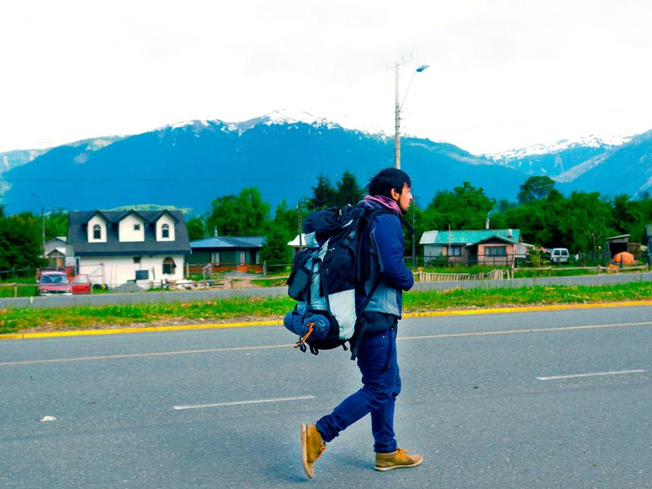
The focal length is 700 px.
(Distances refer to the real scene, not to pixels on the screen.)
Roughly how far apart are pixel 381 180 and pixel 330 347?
3.71ft

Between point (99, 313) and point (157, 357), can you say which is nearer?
point (157, 357)

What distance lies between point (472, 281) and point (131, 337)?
2535 centimetres

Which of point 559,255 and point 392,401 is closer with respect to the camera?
point 392,401

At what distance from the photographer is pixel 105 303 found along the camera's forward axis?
20737mm

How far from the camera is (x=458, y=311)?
1534cm

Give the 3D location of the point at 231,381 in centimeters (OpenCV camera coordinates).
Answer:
(-101, 148, 758)

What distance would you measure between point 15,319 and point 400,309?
1173 cm

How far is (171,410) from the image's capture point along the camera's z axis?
20.8 ft

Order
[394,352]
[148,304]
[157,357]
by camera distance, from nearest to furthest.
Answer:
[394,352]
[157,357]
[148,304]

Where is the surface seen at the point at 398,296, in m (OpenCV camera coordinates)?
(0.46, 0.33, 4.52)

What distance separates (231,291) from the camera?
1135 inches

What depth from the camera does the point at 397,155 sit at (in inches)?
1151

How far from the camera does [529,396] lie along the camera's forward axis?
6.62 metres

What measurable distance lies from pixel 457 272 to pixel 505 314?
3802cm

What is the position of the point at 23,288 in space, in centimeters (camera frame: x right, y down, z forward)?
(-1558, 224, 3617)

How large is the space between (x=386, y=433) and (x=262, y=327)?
877 cm

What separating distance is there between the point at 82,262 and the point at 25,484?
1969 inches

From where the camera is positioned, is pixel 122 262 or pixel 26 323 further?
pixel 122 262

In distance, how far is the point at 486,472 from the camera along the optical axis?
4.60 meters

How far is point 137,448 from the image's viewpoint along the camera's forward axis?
5.23 metres

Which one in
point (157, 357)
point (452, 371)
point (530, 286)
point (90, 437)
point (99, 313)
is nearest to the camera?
point (90, 437)

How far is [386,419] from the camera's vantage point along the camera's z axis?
4.64 meters
